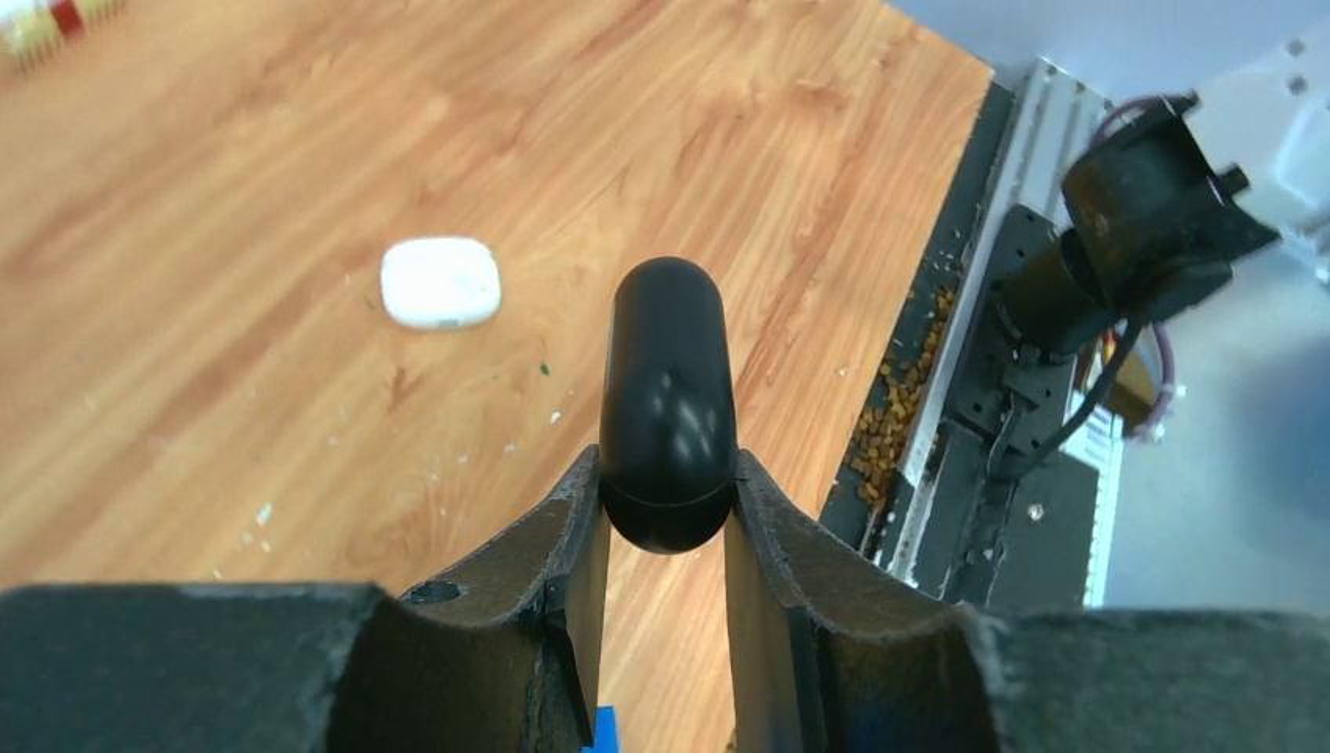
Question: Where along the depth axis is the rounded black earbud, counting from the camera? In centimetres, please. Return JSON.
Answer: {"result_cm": 11.8}

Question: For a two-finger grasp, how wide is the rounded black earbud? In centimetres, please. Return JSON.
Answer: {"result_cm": 2.4}

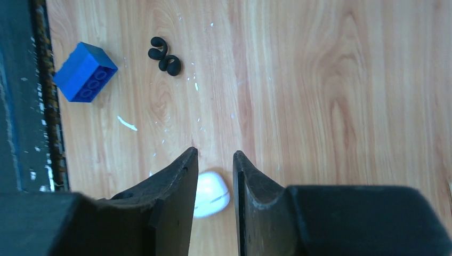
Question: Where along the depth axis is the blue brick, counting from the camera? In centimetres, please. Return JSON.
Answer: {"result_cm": 26.8}

